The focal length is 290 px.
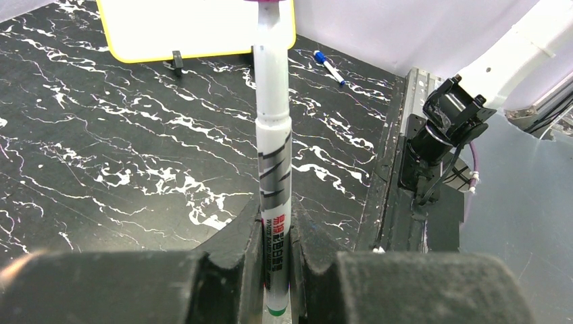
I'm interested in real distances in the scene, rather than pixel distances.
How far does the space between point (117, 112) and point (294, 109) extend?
29.3cm

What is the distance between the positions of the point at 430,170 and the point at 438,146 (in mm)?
45

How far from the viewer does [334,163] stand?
479 mm

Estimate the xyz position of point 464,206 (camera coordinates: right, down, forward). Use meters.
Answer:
(0.305, 0.070, 0.481)

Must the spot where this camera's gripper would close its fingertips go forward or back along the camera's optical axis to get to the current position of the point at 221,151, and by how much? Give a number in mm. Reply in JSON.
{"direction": "forward", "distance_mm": 294}

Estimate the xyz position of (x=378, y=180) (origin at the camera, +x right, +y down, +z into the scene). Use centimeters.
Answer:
(16.1, 2.6, 48.1)

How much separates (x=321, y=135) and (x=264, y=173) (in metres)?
0.432

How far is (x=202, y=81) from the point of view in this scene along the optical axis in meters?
0.529

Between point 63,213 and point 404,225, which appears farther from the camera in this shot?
point 404,225

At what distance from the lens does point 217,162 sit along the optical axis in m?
0.430

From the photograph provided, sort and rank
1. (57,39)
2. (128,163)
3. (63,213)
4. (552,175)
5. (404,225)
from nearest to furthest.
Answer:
(63,213) → (128,163) → (404,225) → (57,39) → (552,175)

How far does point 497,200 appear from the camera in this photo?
50.8 centimetres

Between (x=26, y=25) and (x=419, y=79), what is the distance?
0.809 metres

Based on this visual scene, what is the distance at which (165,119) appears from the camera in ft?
1.497

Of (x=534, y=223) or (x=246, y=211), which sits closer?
(x=246, y=211)

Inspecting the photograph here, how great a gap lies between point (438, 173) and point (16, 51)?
740mm

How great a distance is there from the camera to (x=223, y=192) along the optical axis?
40.1 centimetres

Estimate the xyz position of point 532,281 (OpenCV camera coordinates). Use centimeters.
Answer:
(37.0, 17.1, 42.4)

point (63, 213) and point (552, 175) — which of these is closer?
point (63, 213)

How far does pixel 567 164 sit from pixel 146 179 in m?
0.832

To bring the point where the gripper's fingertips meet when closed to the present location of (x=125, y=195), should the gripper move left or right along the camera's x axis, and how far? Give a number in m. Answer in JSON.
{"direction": "left", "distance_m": 0.195}

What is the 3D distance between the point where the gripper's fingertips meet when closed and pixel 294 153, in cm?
32.6

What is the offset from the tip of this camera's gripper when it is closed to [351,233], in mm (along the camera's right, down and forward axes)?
(100, 78, 257)

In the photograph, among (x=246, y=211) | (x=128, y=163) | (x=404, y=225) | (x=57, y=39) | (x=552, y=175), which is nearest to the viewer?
(x=246, y=211)

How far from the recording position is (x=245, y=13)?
552mm

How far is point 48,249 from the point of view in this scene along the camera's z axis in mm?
312

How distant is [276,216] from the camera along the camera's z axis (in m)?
0.097
